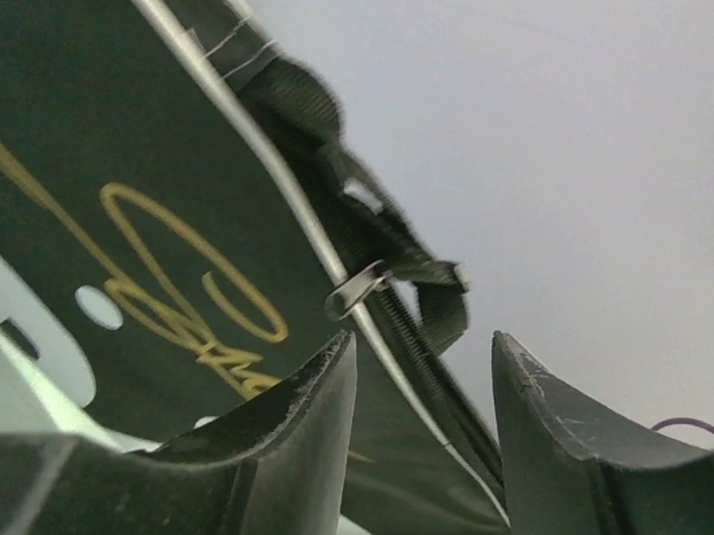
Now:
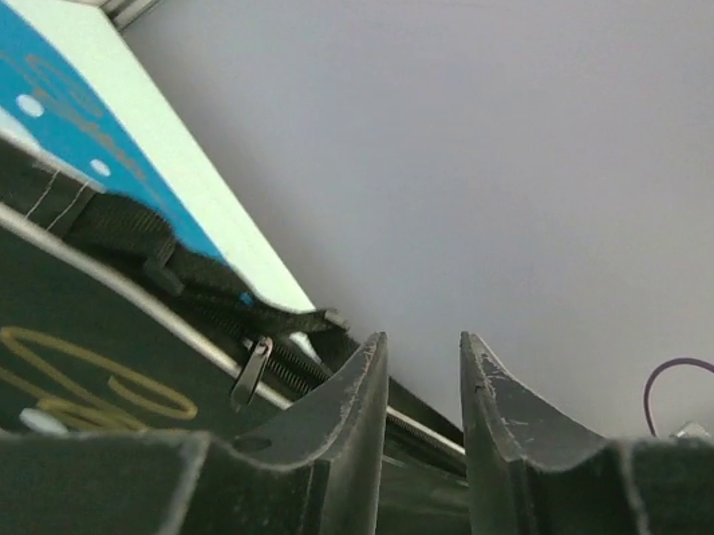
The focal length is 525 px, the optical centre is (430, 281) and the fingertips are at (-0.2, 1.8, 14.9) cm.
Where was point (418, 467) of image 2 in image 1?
[449, 460]
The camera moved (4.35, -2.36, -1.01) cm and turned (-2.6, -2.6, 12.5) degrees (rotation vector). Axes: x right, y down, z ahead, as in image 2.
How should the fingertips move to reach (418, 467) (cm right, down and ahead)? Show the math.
Match in image 1: (449, 460)
Lens distortion: small
Without the rotation = (449, 460) rotated by (2.6, 2.6, -12.5) degrees = (508, 424)
Shift in x = 508 - 418 = 90 px
Pixels from centre = 508 - 430 = 78 px
Depth = (focal length * move right - pixels from centre * move ahead) / shift = (525 * 4.35 - 78 * (-1.01)) / 90 = (2283.75 - (-78.78)) / 90 = 2362.53 / 90 = 26.3 cm
Right of the camera = (x - centre x) * depth / focal length = (418 - 430) * 26.3 / 525 = -0.6 cm
Down from the camera = (y - centre y) * depth / focal length = (467 - 281) * 26.3 / 525 = 9.3 cm
From the fingertips = (right, down, depth) - fingertips = (-0.6, 9.3, 26.3) - (-0.2, 1.8, 14.9) = (-0.4, 7.5, 11.4) cm
Between the fingers? no
